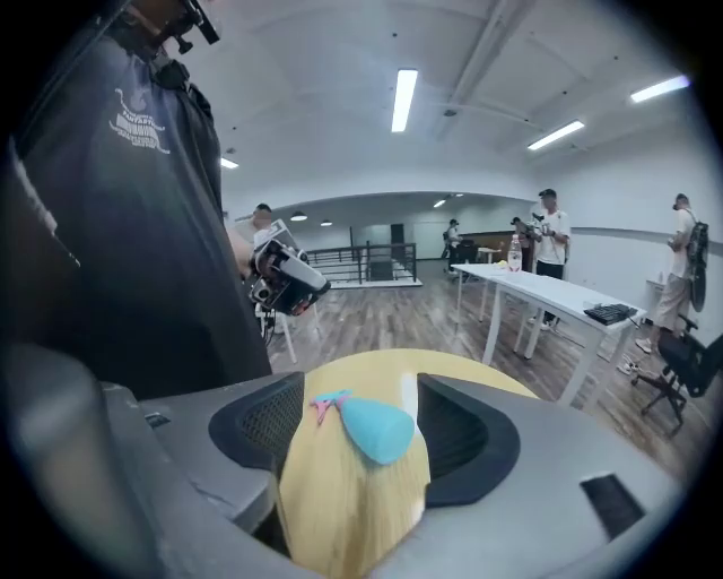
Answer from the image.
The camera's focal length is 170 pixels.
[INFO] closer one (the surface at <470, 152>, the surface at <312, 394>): The surface at <312, 394>
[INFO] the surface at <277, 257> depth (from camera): 0.29 m
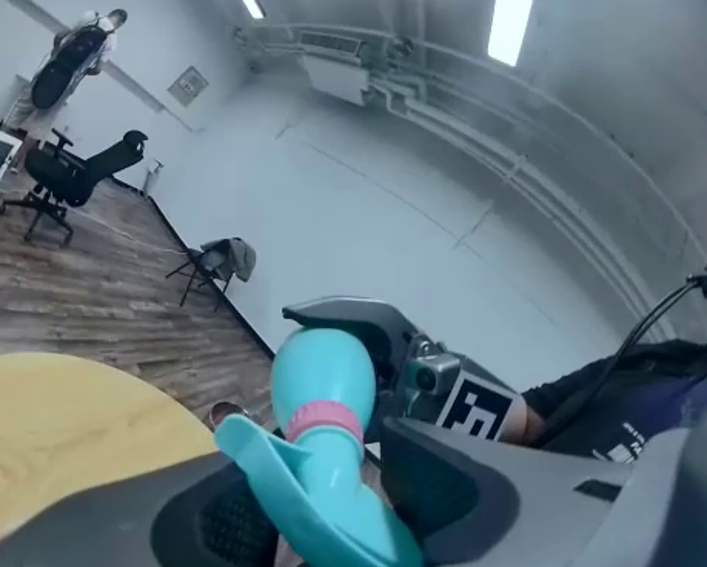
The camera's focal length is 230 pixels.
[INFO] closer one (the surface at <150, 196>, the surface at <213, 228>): The surface at <213, 228>
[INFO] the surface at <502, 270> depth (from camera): 2.34 m
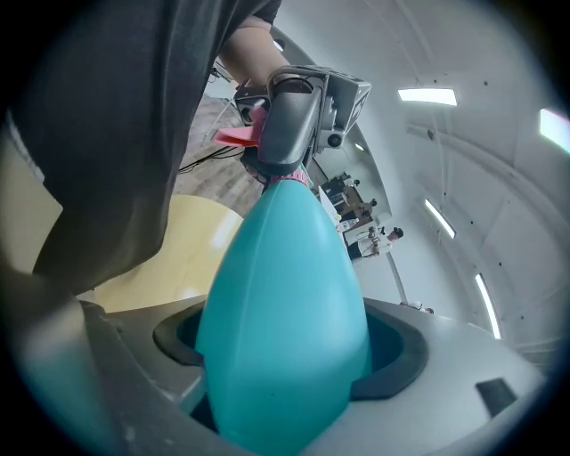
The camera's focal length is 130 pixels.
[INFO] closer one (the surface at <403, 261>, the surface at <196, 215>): The surface at <196, 215>
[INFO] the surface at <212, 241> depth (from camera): 0.47 m
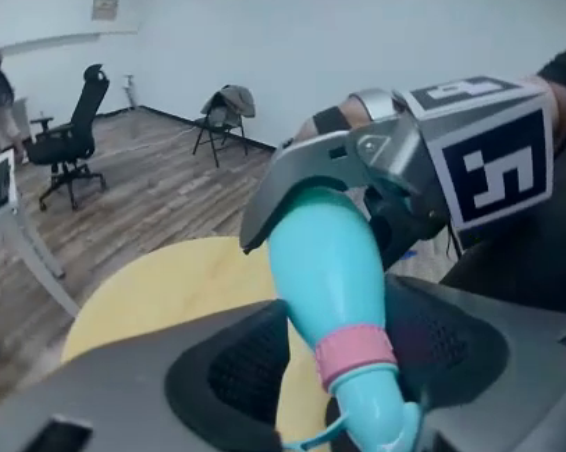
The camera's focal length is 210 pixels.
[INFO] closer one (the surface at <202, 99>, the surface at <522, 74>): The surface at <522, 74>
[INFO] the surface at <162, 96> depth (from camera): 3.50 m
